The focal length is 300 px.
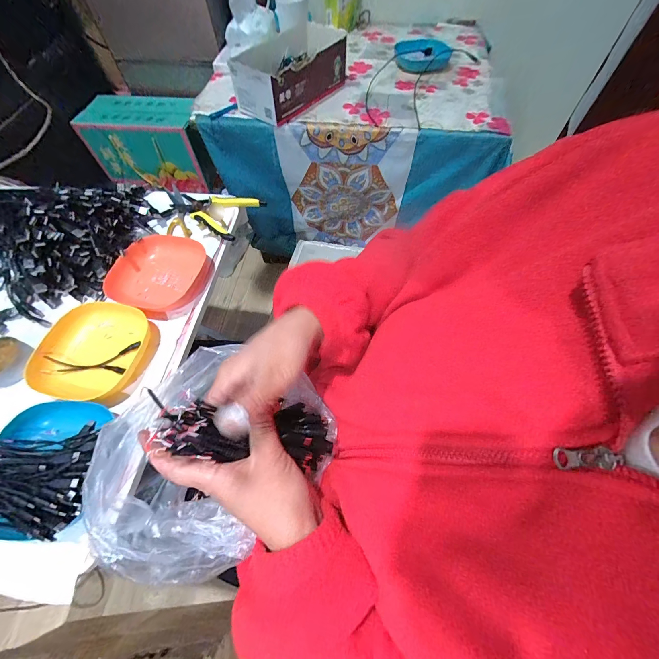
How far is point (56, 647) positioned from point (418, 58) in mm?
1420

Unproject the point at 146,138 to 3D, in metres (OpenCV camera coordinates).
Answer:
(-0.493, -0.517, 0.818)

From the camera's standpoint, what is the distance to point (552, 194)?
0.218 metres

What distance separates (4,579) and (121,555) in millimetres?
193

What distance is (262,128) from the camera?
67.1cm

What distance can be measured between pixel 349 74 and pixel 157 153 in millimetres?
564

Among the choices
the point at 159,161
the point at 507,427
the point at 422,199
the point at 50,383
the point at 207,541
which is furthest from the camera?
the point at 159,161

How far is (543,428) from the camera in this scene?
17.3cm

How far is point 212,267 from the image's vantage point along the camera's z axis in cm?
49.5

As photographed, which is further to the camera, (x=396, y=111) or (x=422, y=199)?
(x=422, y=199)

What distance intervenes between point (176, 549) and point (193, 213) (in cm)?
48.8

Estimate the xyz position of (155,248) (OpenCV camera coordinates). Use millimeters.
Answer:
(-285, -133, 497)

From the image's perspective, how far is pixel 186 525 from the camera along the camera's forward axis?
0.910ft

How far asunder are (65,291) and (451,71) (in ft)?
3.182

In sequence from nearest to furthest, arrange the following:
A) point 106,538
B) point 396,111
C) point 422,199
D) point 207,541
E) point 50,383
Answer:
point 106,538 → point 207,541 → point 50,383 → point 396,111 → point 422,199

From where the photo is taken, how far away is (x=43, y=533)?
28.7 centimetres

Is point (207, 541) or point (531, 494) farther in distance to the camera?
point (207, 541)

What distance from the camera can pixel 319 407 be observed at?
0.318 meters

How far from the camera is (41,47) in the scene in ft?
2.527

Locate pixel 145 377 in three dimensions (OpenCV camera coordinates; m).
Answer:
(-0.251, 0.066, 0.413)

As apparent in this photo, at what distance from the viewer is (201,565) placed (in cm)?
25.8

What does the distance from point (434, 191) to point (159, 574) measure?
85.3 cm
